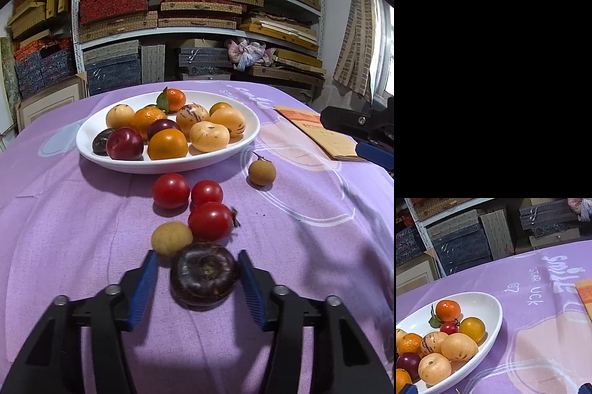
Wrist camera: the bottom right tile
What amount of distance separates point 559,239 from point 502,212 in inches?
16.78

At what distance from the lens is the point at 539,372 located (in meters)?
0.197

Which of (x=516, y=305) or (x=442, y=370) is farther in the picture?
(x=516, y=305)

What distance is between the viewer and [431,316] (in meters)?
0.393

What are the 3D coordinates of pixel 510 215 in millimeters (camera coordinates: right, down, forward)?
(115, -602, 1354)

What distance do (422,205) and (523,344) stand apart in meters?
1.349

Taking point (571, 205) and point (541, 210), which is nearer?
point (571, 205)

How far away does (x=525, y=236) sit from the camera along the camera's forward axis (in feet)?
4.619

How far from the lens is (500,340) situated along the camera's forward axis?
27.4 centimetres

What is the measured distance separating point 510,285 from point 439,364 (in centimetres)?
27.4

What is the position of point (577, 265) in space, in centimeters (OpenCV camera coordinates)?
(19.8, -8.0, 43.3)

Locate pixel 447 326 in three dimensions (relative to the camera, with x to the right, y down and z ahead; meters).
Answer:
(-0.073, 0.046, 0.294)

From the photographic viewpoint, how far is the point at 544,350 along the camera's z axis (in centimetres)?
22.4

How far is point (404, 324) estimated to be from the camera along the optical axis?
1.247ft

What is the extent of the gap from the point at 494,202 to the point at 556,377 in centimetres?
139.7

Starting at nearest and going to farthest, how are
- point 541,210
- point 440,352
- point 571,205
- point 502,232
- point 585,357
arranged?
1. point 585,357
2. point 440,352
3. point 571,205
4. point 541,210
5. point 502,232

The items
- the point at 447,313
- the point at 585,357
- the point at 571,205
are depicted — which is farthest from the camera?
the point at 571,205

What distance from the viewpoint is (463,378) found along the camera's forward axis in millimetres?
225

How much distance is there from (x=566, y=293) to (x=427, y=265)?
123.3 centimetres

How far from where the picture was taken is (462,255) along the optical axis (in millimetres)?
1416

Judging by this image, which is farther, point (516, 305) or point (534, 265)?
point (534, 265)

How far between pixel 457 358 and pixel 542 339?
112mm

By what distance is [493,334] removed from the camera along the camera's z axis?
0.229m
